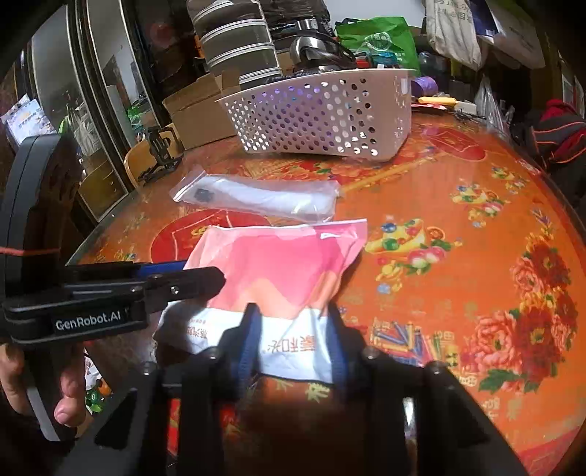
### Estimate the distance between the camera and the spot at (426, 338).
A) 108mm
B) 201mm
A)

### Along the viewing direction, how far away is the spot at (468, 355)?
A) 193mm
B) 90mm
B)

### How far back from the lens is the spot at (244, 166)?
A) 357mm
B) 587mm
A)

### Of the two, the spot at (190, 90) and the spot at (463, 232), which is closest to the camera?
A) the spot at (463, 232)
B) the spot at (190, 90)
A)

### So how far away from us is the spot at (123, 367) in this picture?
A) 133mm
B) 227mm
A)

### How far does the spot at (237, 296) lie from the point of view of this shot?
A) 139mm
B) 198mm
A)

